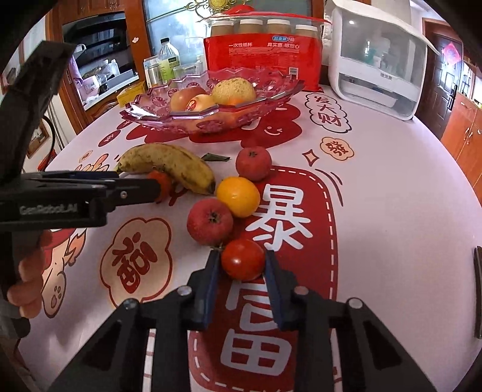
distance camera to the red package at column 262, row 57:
32.6 centimetres.
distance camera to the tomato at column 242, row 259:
10.6 centimetres.
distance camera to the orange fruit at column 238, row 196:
13.8 centimetres.
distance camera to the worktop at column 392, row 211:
14.8 centimetres.
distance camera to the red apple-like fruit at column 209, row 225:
12.3 centimetres.
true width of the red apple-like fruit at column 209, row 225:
3.4 centimetres.
